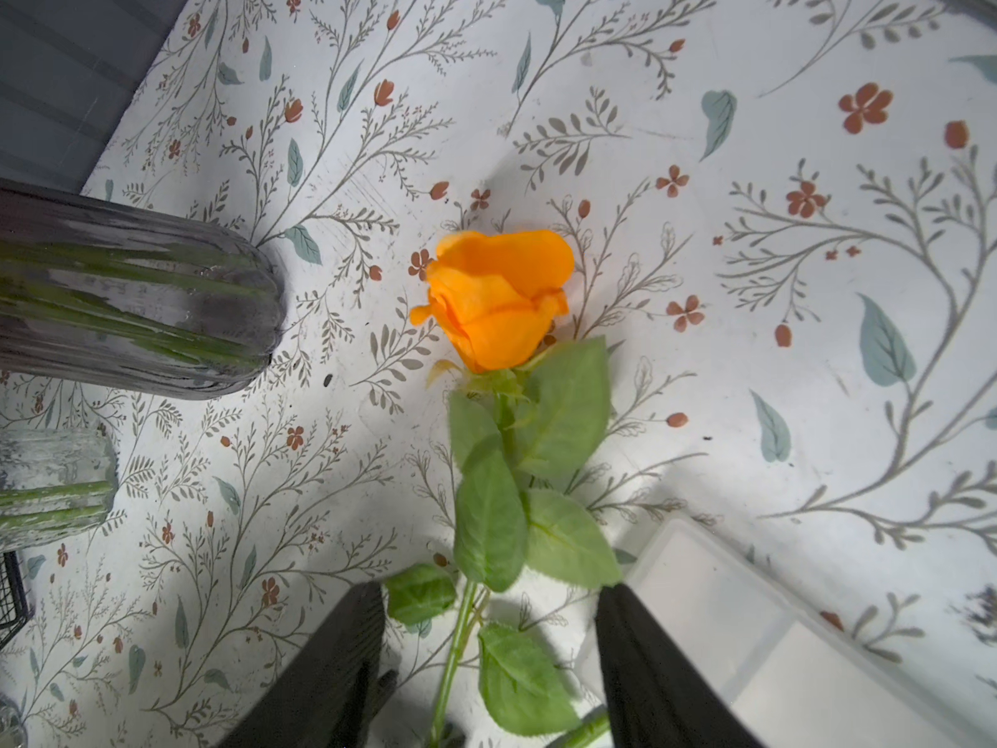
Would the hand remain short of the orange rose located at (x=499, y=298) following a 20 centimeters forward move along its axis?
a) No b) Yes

a

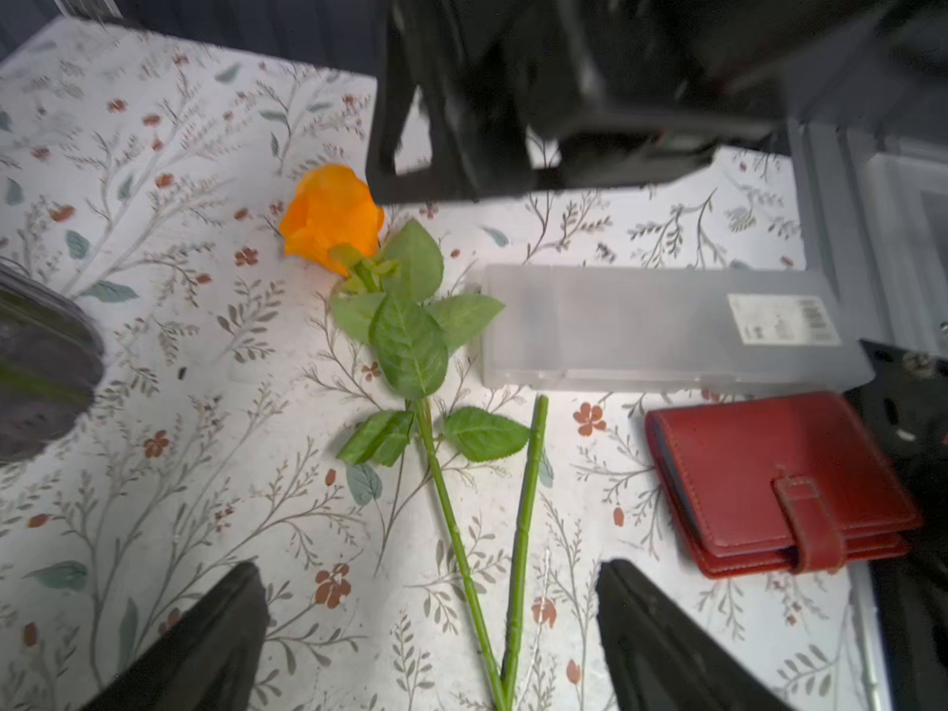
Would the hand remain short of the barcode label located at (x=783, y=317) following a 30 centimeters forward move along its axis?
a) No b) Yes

a

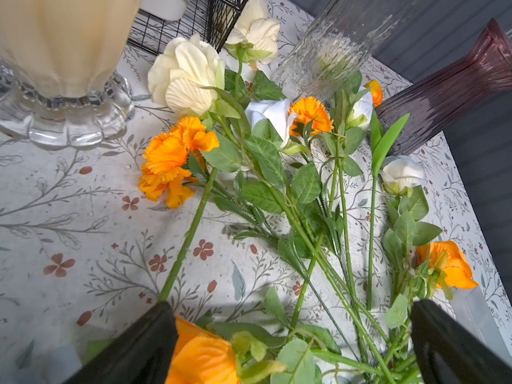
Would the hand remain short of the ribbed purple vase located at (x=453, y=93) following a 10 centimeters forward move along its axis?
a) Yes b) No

a

